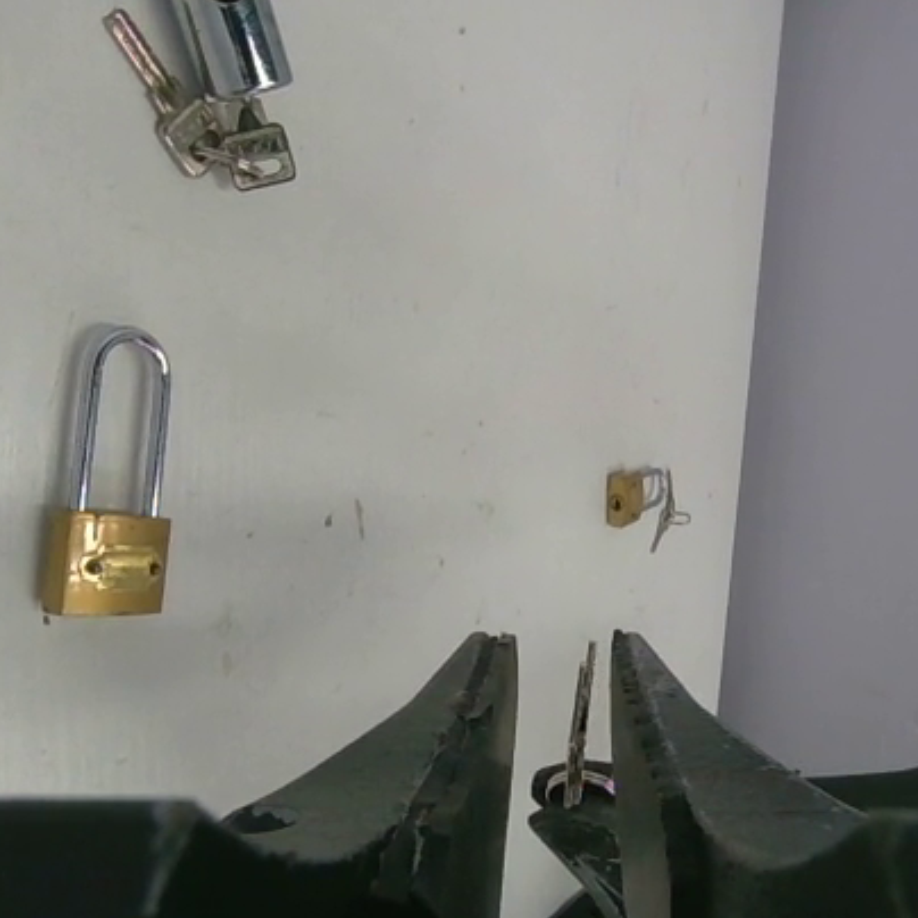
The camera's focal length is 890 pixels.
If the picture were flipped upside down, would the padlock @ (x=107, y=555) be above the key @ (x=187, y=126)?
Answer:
yes
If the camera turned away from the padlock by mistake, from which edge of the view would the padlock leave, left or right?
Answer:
left
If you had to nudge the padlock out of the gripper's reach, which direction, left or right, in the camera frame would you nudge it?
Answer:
left
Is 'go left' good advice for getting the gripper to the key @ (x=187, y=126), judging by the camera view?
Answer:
yes
